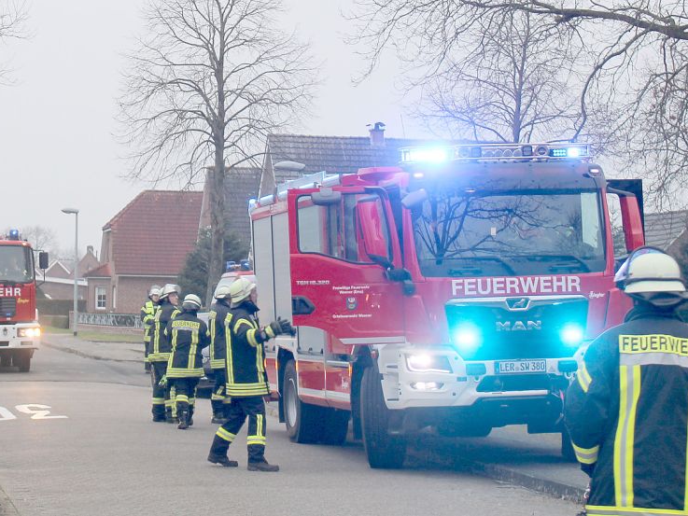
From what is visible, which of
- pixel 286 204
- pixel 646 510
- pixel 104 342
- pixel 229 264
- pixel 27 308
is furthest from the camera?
pixel 104 342

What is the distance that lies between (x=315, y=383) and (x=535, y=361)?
114 inches

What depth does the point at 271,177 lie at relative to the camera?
142 feet

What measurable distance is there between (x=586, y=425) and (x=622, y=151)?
40.9 ft

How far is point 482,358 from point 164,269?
55.0 metres

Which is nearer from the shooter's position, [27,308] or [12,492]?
[12,492]

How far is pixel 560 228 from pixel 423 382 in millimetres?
2101

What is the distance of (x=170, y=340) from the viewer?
16.1 metres

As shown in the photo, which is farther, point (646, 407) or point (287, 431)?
point (287, 431)

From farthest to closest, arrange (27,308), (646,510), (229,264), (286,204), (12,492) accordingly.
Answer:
(27,308)
(229,264)
(286,204)
(12,492)
(646,510)

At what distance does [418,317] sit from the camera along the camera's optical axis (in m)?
11.2

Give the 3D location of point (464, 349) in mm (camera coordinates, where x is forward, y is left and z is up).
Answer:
(10966, -1123, -853)

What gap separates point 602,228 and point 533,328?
1.28 m

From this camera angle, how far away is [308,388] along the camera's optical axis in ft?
43.6

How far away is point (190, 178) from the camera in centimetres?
3501

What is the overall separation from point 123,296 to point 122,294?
115 millimetres

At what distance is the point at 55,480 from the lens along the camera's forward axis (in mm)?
10713

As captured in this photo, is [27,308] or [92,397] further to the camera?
[27,308]

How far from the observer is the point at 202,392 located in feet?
70.9

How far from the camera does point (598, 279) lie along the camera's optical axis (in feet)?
37.2

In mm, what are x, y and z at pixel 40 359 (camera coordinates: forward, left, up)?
(32502, 8420, -2824)

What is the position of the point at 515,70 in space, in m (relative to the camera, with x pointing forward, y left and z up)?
(18.99, -2.77, 3.03)

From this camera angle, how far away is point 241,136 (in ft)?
115
